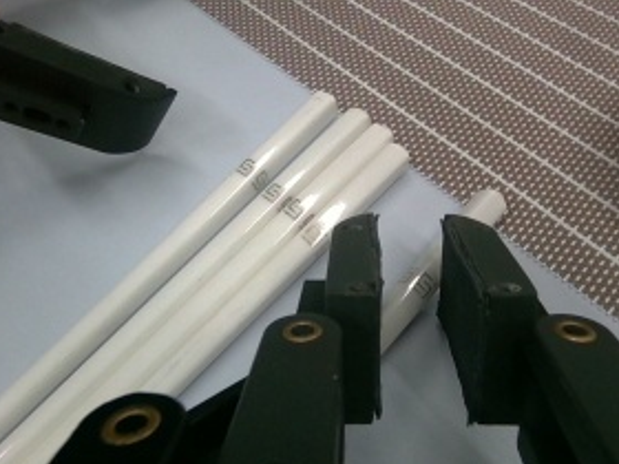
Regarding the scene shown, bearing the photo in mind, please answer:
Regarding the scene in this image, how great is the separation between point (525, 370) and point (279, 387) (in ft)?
0.122

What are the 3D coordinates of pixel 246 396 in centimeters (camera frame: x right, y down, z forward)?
(-0.7, 1.9, 5.7)

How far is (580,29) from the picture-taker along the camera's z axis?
0.474 feet

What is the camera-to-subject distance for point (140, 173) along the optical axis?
143 mm

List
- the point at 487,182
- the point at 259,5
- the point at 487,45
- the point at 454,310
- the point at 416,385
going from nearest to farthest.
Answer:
the point at 454,310 < the point at 416,385 < the point at 487,182 < the point at 487,45 < the point at 259,5

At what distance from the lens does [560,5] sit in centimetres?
15.1

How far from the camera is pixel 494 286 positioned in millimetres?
68

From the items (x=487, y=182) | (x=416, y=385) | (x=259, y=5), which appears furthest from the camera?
(x=259, y=5)

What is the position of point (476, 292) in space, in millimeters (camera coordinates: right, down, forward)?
(25, 9, 70)

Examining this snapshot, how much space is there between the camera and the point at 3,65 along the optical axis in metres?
0.112

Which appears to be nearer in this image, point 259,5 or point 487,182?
point 487,182

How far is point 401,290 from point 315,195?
3.2 centimetres

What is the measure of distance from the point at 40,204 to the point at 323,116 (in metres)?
0.082

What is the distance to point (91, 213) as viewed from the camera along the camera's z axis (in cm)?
13.9

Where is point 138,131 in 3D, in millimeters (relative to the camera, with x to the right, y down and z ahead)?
(-43, -26, 128)

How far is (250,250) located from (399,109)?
0.061m

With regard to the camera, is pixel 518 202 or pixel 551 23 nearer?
pixel 518 202

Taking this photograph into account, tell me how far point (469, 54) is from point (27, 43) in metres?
0.117

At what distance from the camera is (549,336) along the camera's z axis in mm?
63

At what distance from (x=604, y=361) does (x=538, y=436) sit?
0.016m

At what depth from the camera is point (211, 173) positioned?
139mm

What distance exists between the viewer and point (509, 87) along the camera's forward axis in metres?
0.137

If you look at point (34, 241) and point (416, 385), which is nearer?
point (416, 385)
